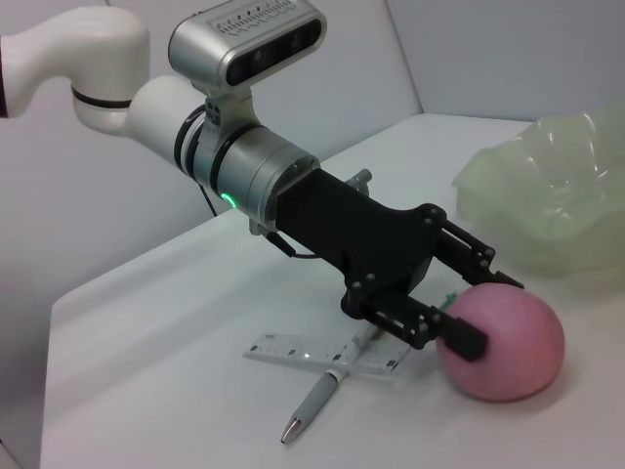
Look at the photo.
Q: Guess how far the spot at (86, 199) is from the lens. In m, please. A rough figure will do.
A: 0.80 m.
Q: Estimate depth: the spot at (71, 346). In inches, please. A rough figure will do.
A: 24 in.
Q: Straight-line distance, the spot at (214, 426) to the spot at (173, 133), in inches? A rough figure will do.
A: 8 in.
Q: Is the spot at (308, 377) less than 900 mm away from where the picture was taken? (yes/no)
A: Yes.
